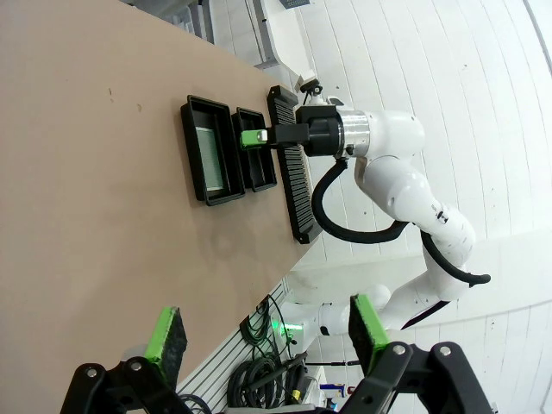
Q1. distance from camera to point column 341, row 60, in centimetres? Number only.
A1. 187.4

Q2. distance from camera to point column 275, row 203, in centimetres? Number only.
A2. 82.8

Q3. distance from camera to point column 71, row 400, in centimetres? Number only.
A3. 7.1

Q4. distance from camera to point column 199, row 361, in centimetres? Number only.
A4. 44.9

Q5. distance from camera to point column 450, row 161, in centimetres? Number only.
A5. 174.0

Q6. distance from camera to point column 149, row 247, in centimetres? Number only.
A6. 39.9

